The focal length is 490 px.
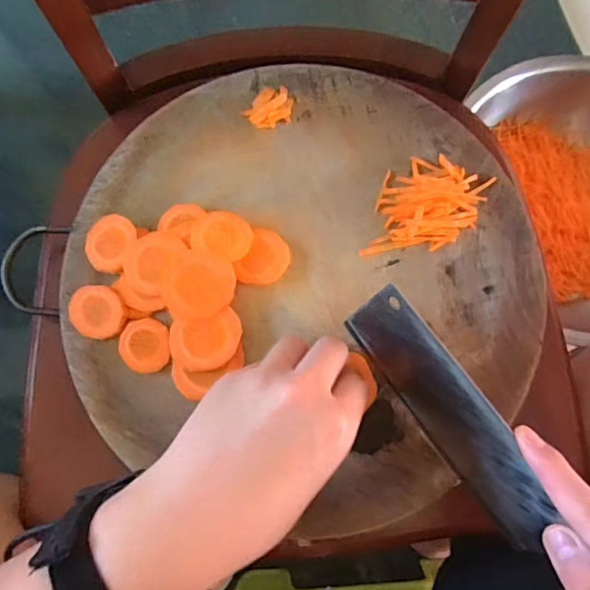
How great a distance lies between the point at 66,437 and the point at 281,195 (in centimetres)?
25.0

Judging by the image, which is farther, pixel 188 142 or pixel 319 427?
pixel 188 142

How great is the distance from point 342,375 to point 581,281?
1.665ft

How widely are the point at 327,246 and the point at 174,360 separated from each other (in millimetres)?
138

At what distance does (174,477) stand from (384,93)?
0.319 m

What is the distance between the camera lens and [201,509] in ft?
0.734

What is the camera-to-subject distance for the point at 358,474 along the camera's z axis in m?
0.331

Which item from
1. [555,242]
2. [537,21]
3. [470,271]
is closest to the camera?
[470,271]

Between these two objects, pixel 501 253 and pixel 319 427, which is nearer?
pixel 319 427

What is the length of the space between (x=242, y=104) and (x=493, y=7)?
201 mm

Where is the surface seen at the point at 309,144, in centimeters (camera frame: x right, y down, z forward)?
(1.1, -11.7, 38.4)

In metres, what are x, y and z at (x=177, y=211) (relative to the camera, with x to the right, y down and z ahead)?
(-0.086, -0.061, 0.361)

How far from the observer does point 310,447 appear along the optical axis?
23.5 centimetres

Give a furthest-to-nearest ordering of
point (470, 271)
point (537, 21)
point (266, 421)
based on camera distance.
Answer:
point (537, 21), point (470, 271), point (266, 421)

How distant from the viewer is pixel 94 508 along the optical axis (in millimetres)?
231

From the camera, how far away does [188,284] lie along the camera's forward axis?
339mm

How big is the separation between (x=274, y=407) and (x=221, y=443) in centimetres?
3.0

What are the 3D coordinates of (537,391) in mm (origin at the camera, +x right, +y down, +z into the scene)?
(196, 78, 400)

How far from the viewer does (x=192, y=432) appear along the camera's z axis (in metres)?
0.244

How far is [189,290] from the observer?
339 mm

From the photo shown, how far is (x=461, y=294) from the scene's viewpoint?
35.8cm

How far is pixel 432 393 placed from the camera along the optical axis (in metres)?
0.306

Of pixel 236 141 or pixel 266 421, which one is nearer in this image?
pixel 266 421
